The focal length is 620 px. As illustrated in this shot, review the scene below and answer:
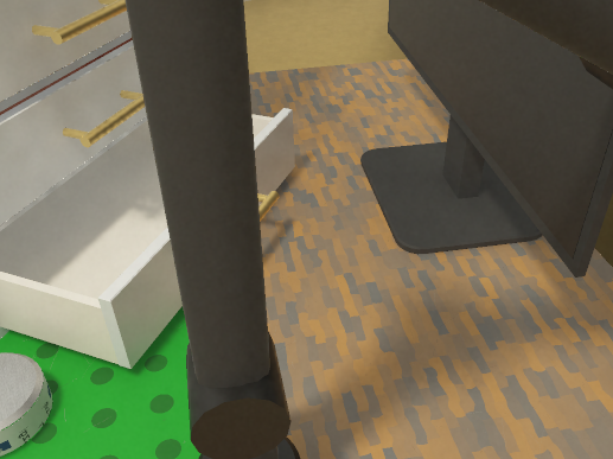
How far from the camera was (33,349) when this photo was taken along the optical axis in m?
0.56

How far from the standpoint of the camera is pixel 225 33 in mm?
228

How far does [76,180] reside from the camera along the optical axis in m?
0.77

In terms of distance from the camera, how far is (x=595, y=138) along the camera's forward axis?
420mm

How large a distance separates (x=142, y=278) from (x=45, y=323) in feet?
0.33

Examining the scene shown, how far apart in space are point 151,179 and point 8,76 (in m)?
0.27

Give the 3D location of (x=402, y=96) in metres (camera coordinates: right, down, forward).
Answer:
(0.151, -0.209, 0.975)

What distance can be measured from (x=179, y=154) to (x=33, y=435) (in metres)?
0.34

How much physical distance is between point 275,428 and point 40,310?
0.900ft

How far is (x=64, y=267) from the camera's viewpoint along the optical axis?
0.63 metres

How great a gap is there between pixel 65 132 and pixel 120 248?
0.14 metres

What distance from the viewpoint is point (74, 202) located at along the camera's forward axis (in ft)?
2.38

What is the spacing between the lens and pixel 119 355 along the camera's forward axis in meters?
0.51

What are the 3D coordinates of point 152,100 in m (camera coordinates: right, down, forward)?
(-0.060, -0.050, 0.243)

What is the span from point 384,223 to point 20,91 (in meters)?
0.39

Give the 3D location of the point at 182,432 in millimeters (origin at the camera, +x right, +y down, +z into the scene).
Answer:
(-98, 160, 483)

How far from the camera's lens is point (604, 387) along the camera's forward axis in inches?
19.97

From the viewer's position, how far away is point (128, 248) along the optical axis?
652 millimetres
